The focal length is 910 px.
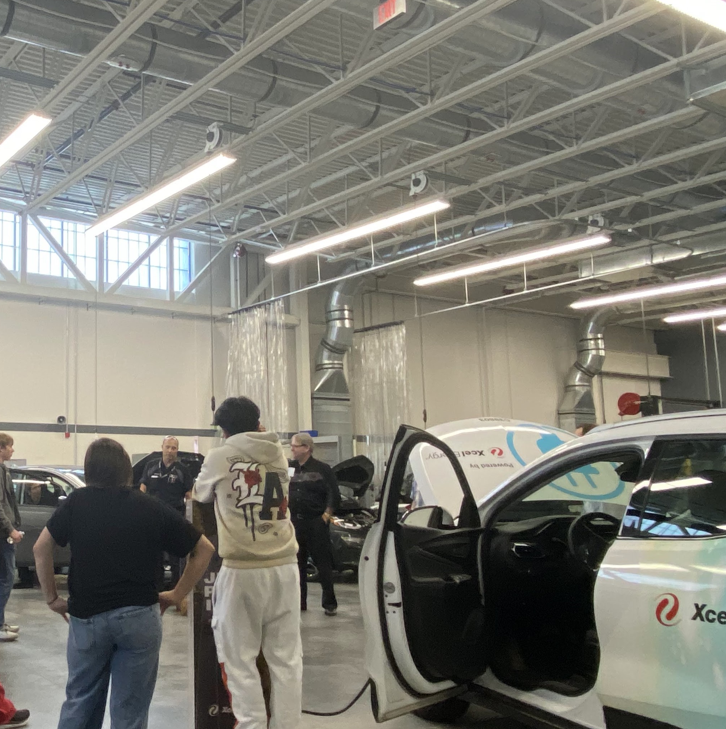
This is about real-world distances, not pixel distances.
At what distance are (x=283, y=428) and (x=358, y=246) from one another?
135 inches

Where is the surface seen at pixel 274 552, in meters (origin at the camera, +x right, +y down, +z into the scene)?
(-0.36, 0.77, 3.75)

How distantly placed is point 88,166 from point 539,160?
18.2ft

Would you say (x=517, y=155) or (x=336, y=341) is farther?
(x=336, y=341)

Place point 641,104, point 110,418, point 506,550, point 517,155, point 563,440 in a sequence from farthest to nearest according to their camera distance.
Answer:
point 110,418 > point 517,155 > point 641,104 > point 563,440 > point 506,550

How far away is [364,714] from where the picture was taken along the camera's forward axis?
4835mm

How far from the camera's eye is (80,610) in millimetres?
3139

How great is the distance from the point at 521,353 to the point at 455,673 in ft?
53.7

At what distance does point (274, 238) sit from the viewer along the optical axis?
14161 millimetres

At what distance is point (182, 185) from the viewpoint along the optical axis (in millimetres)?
9467

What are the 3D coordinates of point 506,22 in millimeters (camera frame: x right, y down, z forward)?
(1197, -2856, 7465)

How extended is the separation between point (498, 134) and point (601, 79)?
1.31 meters

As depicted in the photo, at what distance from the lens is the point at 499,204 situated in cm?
1349

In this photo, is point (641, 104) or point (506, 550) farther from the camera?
point (641, 104)

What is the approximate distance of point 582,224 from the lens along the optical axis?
12.9 metres

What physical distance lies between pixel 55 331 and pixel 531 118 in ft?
27.5

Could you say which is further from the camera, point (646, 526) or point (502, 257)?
point (502, 257)

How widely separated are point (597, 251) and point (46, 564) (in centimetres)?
1329

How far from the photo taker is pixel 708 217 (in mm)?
13801

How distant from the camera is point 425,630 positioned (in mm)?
3958

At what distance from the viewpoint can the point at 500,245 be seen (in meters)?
16.2

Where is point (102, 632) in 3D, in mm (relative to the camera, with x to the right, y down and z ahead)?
(-880, 907, 3111)

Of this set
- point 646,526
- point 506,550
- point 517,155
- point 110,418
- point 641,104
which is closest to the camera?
point 646,526
